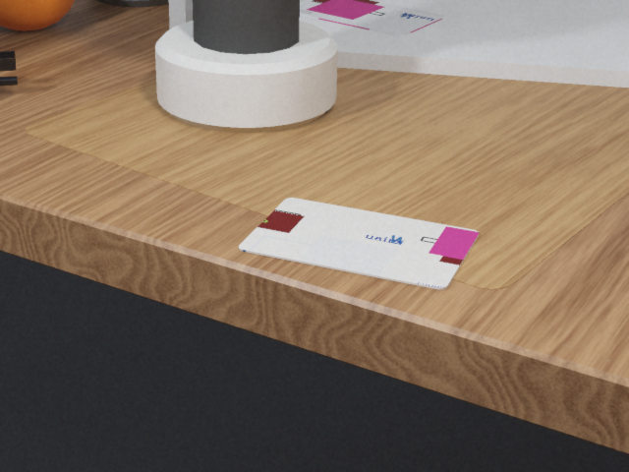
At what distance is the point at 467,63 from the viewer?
67.3 centimetres

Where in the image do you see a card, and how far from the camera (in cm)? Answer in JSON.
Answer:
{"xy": [363, 242], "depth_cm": 48.5}

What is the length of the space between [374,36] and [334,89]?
10.4cm

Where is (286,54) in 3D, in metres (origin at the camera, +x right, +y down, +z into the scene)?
(-0.014, -0.089, 0.593)

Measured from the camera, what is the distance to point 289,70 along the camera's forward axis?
1.910ft

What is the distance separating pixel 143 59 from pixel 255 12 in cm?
13.1

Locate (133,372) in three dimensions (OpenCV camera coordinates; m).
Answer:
(-0.232, 0.174, 1.536)

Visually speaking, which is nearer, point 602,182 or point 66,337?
point 602,182

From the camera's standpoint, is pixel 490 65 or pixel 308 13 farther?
pixel 308 13

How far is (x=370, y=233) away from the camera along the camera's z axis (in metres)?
0.49

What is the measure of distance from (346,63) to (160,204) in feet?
0.68

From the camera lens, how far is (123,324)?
1644 mm

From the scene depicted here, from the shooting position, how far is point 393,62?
0.68 metres

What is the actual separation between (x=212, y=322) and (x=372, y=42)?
1.00 meters

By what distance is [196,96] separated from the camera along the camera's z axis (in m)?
0.59

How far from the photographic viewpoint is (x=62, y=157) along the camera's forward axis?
1.842ft

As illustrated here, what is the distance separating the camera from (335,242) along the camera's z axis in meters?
0.48

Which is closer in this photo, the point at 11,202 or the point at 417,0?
the point at 11,202
